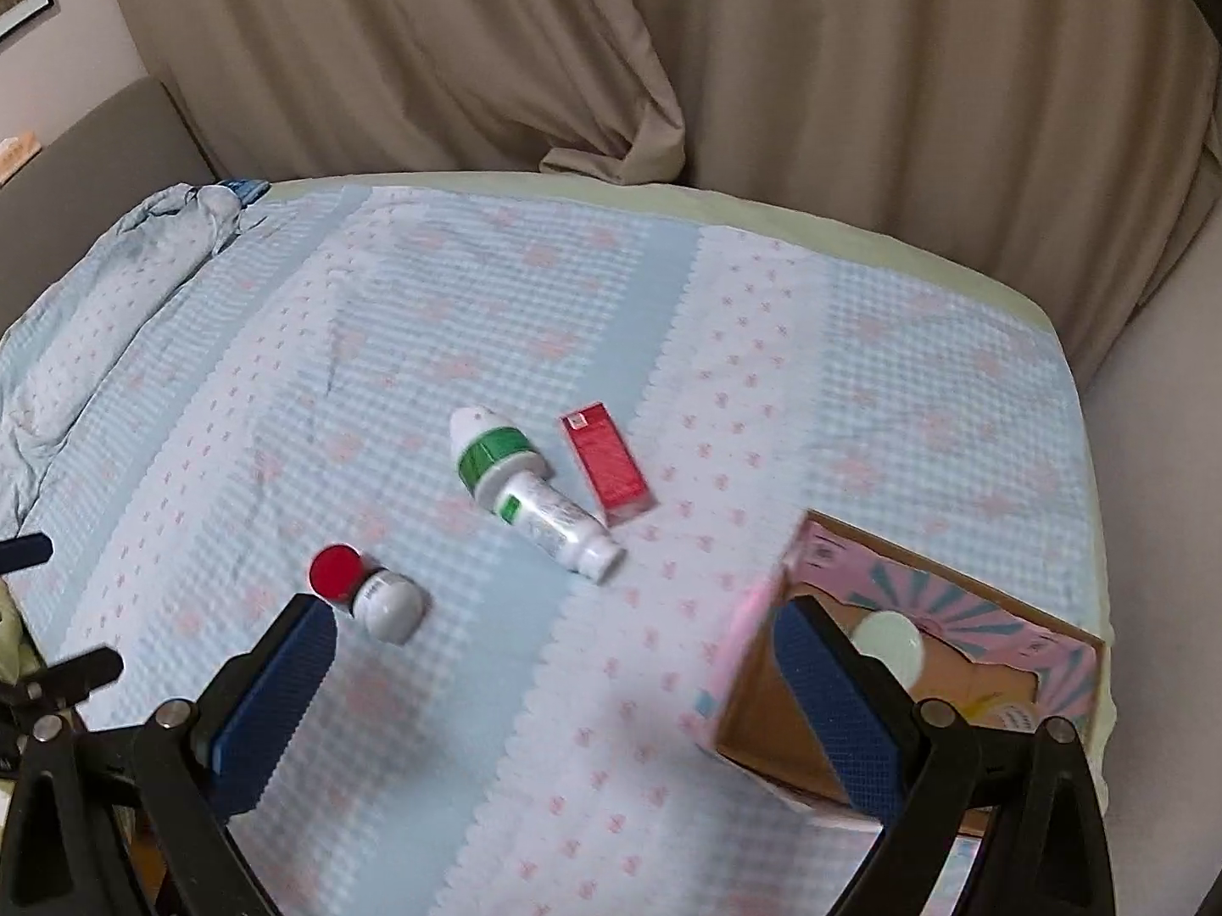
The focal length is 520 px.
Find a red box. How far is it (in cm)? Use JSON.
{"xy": [622, 491], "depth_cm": 40.7}
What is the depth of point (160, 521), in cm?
49.7
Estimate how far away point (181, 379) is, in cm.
63.6
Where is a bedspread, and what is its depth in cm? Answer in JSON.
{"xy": [495, 794], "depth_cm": 31.7}
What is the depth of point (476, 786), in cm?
32.2
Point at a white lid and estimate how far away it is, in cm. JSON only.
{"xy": [886, 633], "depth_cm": 29.8}
